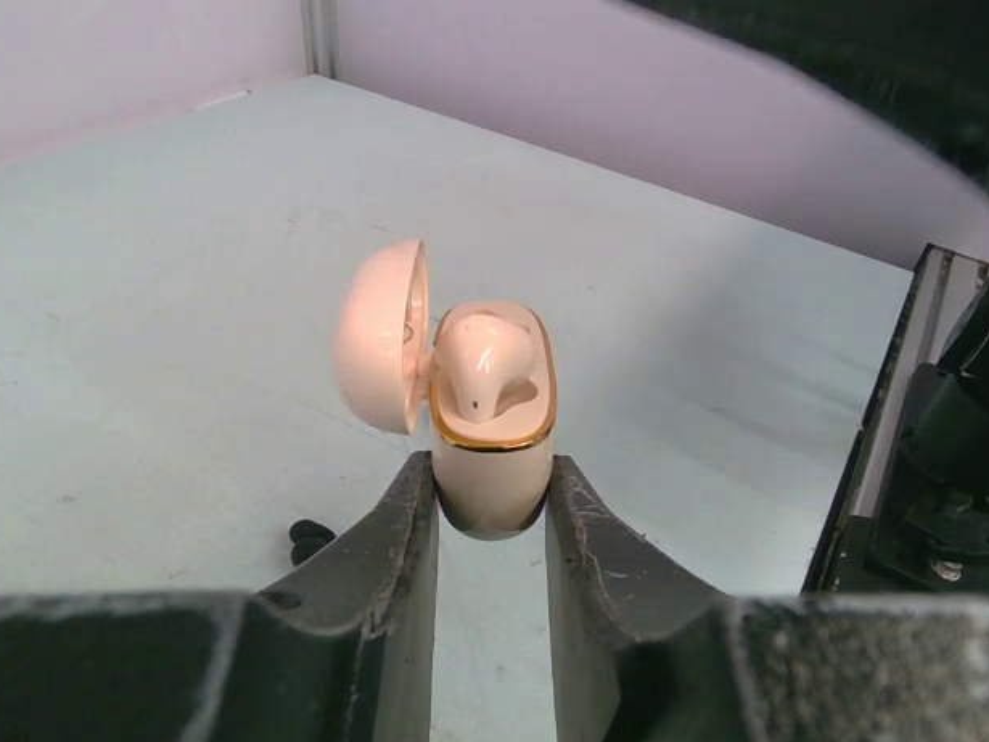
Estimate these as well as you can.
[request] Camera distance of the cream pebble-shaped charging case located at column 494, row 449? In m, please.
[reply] 0.114 m
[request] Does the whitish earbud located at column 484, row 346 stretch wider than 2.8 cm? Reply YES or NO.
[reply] NO
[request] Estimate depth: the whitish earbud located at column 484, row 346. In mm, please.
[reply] 115 mm
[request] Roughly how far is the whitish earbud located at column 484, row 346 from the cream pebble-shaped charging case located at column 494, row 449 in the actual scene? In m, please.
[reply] 0.017 m
